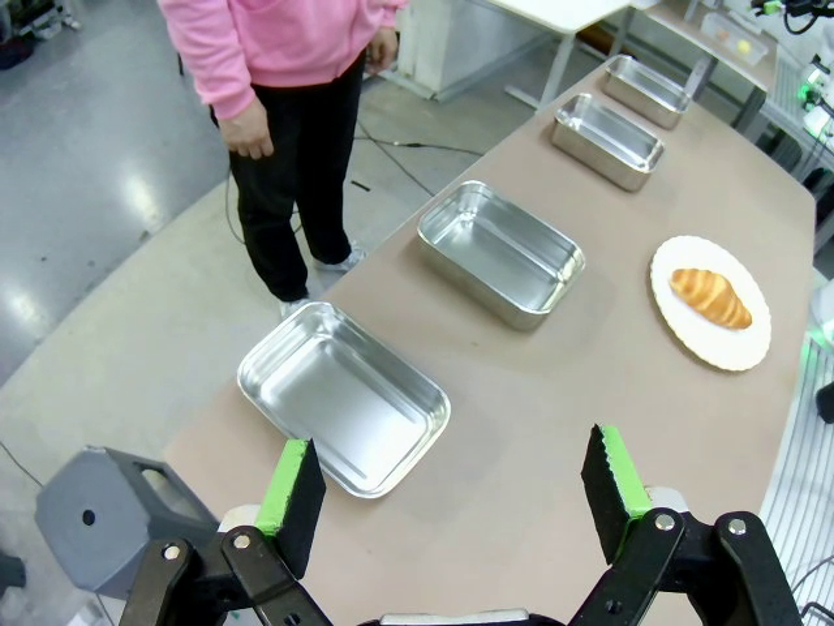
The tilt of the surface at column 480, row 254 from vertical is 89 degrees.
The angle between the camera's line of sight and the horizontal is 59 degrees.
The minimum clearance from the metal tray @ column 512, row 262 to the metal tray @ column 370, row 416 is 0.12 m.
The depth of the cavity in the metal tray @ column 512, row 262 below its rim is 0.05 m.
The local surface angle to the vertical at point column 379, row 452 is 89 degrees.
